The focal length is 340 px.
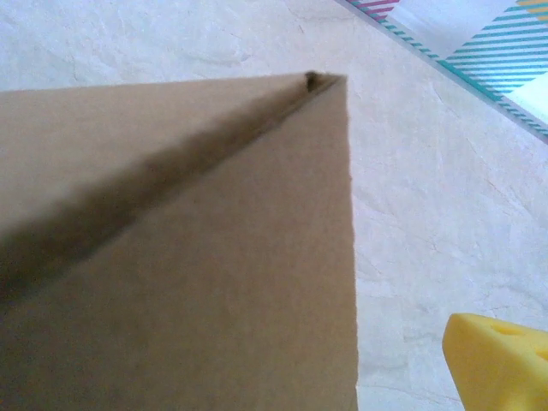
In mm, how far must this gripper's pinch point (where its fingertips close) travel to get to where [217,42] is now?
291

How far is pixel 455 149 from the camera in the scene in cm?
36.3

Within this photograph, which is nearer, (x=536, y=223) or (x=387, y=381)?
(x=387, y=381)

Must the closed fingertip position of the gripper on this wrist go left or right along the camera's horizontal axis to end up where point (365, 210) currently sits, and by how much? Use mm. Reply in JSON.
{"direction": "right", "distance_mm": 89}

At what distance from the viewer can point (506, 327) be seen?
0.08m

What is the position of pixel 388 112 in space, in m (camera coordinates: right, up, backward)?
(0.123, 0.098, -0.348)

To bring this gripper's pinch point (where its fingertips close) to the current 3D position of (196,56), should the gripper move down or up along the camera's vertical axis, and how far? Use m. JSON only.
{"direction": "up", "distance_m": 0.170}

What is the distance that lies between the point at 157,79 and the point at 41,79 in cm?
8.7

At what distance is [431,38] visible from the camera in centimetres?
38.1

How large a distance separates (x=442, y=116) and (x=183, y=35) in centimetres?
28.1

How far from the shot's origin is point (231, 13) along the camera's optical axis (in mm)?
320

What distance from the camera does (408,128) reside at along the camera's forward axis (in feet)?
1.15

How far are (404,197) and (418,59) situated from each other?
0.540 ft

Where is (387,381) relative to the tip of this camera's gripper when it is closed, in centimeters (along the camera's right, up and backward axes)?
(10.1, -11.8, -19.9)

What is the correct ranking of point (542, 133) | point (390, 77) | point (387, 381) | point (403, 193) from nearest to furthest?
point (387, 381) → point (403, 193) → point (390, 77) → point (542, 133)

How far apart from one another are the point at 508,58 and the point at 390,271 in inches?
10.69

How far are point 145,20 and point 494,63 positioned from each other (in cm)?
37.1

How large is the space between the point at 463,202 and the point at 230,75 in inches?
10.64

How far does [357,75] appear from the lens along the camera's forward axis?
347 millimetres

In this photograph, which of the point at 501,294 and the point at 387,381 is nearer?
the point at 387,381

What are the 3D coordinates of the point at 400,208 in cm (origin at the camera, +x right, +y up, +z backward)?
(12.8, -0.2, -32.9)

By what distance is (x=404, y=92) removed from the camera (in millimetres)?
359

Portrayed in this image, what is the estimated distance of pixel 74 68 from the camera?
0.27 metres

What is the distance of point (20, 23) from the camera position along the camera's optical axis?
0.872ft

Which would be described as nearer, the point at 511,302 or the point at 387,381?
the point at 387,381

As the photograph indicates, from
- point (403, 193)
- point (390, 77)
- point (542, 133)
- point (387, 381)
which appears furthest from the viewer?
point (542, 133)

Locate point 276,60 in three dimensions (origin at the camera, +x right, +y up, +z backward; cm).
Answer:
(0.7, 14.1, -32.4)
